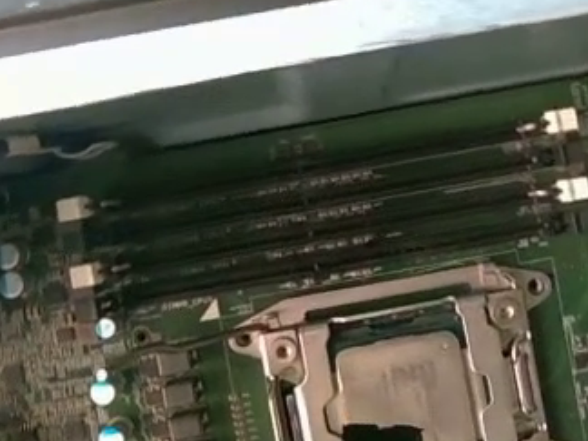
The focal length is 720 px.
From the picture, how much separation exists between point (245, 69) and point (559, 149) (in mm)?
150

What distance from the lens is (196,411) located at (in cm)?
23.1

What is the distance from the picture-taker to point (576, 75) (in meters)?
0.22

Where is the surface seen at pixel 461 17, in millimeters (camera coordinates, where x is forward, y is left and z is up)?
(78, -19, 23)

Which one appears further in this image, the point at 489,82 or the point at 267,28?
the point at 489,82

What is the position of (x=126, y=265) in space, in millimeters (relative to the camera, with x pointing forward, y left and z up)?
(229, 52, -14)

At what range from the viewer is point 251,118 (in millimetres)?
224

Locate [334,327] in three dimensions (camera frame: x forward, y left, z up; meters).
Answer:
(0.225, -0.013, -0.033)

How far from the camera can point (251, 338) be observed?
9.08 inches

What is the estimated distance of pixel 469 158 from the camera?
223mm

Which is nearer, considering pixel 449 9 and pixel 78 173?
pixel 449 9

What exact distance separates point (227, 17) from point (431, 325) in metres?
0.16

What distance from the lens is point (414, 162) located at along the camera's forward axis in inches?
8.83

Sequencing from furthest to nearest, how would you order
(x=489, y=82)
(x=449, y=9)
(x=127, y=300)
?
(x=127, y=300) > (x=489, y=82) > (x=449, y=9)

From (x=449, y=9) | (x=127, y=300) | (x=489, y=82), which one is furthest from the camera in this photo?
(x=127, y=300)

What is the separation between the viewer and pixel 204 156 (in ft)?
0.76

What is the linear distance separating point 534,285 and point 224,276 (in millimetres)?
98

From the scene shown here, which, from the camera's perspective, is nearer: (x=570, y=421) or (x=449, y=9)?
(x=449, y=9)

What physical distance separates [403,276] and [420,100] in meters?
0.06

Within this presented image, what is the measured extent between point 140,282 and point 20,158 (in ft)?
0.17

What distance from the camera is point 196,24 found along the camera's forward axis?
7.9 cm

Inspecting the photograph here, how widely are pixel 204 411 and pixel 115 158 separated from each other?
3.33 inches

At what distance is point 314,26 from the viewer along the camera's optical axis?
0.08 meters
